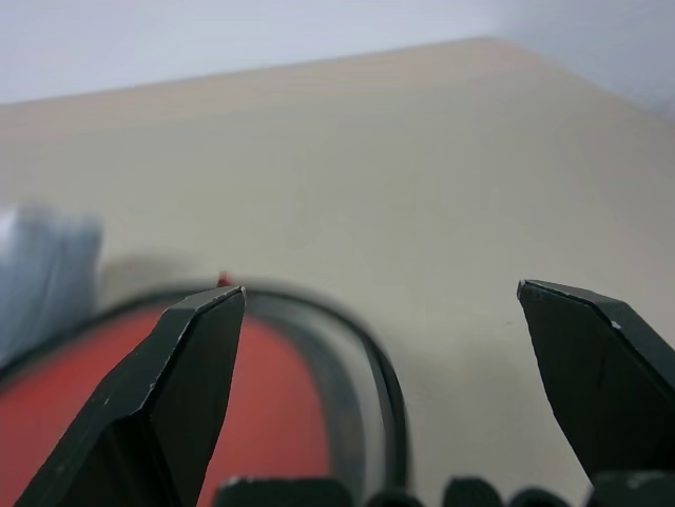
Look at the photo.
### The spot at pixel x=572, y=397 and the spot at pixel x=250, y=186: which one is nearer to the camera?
spot at pixel x=572, y=397

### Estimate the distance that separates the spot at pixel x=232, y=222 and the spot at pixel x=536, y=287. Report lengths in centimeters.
22.8

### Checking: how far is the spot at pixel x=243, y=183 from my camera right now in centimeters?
33.5

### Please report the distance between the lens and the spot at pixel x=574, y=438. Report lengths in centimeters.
7.9

